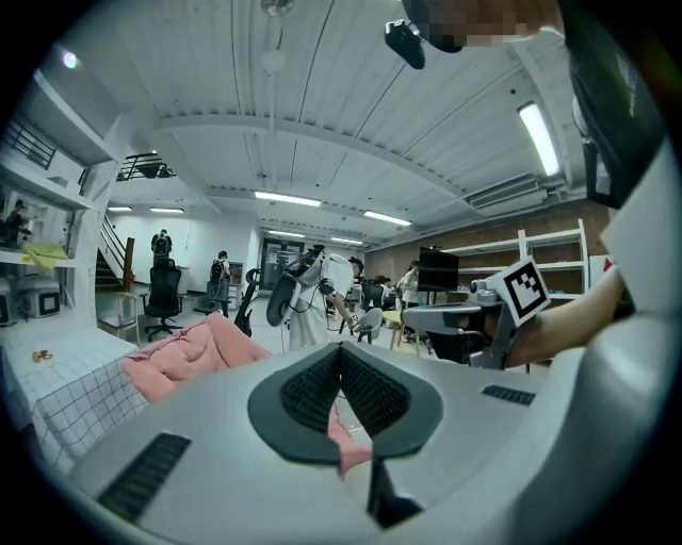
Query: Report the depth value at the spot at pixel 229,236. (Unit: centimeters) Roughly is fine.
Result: It's about 398 centimeters away.
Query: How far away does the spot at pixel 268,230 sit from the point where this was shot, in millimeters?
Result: It's about 4777 millimeters away.
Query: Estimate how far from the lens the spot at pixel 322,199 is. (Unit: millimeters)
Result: The depth is 3594 millimeters.
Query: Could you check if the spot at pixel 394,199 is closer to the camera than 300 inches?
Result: yes
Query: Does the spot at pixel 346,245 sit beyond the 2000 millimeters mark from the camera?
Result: yes
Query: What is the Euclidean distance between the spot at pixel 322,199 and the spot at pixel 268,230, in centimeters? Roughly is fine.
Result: I'd say 224 centimeters.
